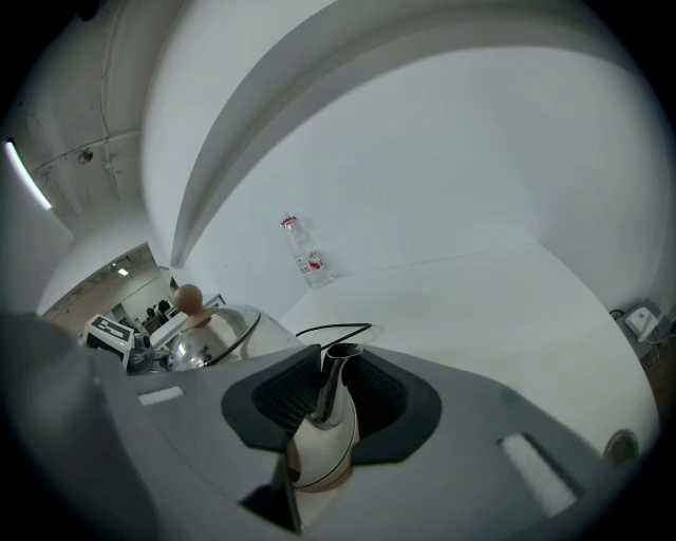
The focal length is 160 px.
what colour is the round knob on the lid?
the round knob is brown.

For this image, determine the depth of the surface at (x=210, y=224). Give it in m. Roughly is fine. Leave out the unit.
0.94

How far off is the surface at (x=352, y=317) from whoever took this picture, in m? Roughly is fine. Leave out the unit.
0.41

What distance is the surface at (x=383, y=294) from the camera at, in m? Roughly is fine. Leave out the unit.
0.44

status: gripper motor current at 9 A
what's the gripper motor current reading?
the gripper motor current is 9 A.

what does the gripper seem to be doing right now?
it seems to be gripping a kettle by its spout, maybe to move it.

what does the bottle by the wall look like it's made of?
it looks like it's made of clear plastic.

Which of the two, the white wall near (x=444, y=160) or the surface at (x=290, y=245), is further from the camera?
surface at (x=290, y=245)

